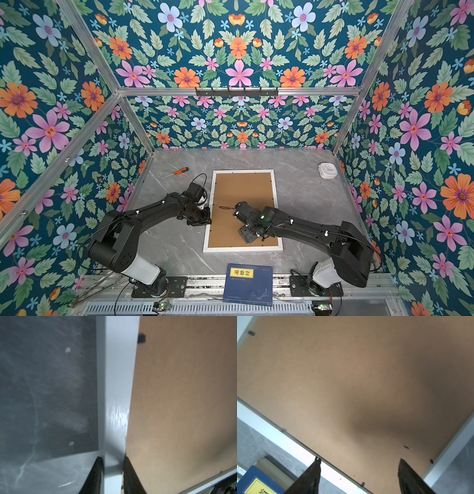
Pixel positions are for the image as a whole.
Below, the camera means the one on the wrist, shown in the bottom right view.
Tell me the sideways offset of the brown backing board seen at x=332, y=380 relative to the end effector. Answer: Left 3.4 cm.
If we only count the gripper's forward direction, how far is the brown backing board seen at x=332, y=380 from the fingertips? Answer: 7.8 cm.
